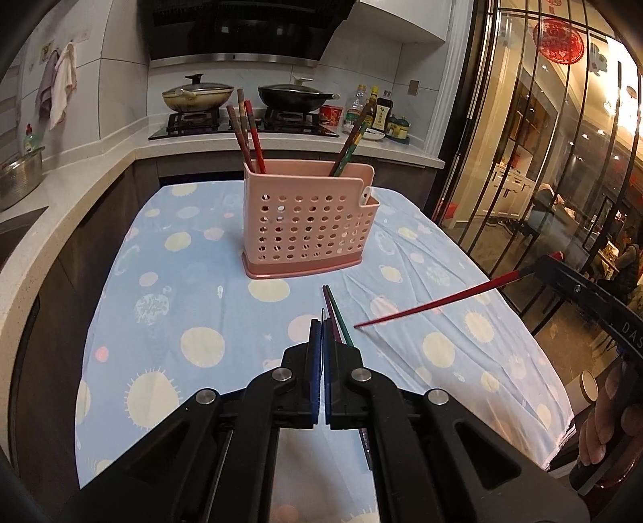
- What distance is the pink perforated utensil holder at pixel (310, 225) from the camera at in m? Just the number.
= 0.31
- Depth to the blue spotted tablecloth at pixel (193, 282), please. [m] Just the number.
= 0.30
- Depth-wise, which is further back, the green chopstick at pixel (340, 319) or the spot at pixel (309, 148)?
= spot at pixel (309, 148)
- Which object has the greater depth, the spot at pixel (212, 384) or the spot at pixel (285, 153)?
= spot at pixel (285, 153)
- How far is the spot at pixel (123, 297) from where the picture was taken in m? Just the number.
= 0.24
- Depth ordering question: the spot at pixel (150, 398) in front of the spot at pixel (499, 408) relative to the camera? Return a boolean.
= True
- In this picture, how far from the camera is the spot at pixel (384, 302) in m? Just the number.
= 0.34
